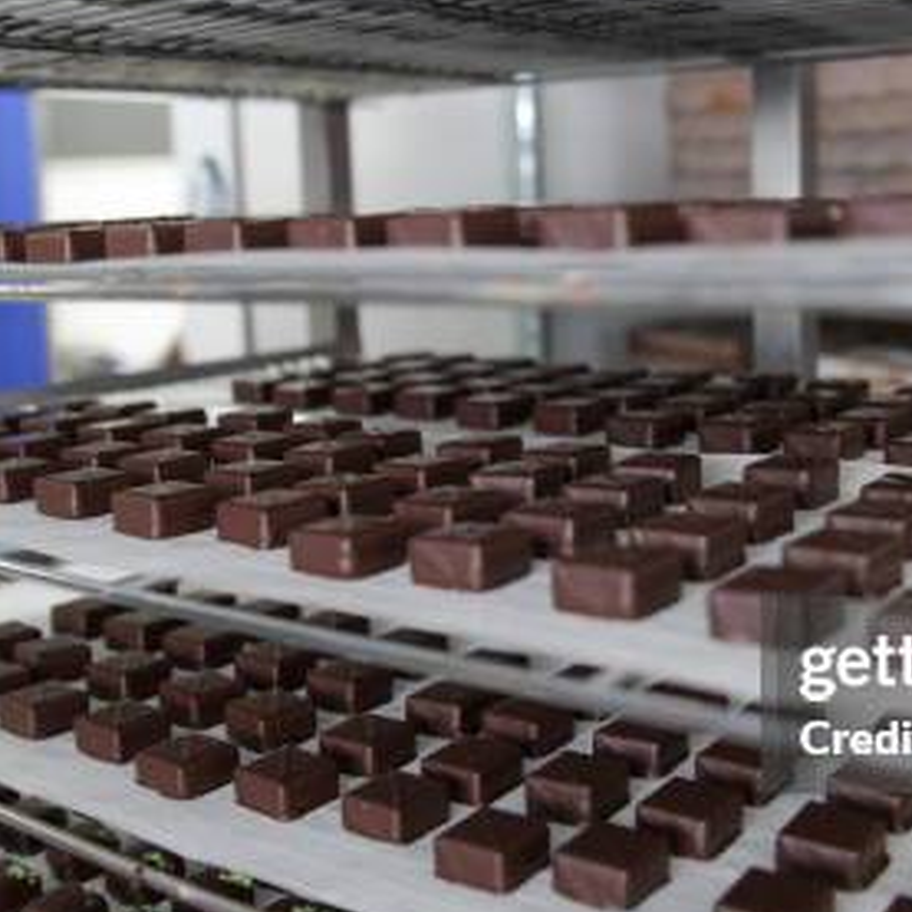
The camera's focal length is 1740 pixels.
Between the shiny metal bar at x=749, y=284 and the row of chocolates at x=502, y=232, the nearer to the camera turns out to be the shiny metal bar.
Width-wise, the vertical metal post at x=785, y=182 comes in at 3cm.
The vertical metal post at x=785, y=182 and the shiny metal bar at x=749, y=284 are 44cm apart.
